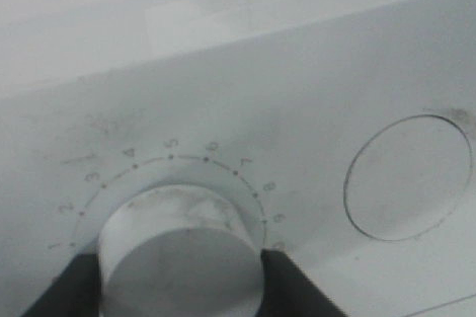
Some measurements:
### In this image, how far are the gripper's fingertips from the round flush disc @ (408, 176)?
7 cm

